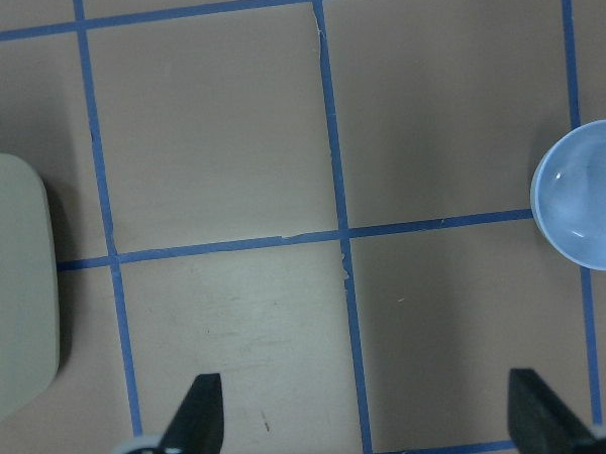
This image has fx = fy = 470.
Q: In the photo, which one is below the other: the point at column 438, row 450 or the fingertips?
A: the point at column 438, row 450
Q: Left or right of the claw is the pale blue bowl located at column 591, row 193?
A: right
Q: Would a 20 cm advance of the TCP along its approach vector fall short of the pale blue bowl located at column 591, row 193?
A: yes
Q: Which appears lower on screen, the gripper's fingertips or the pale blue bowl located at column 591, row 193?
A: the gripper's fingertips
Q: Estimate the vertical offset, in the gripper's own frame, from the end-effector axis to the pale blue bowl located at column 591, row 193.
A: 4.3 cm up
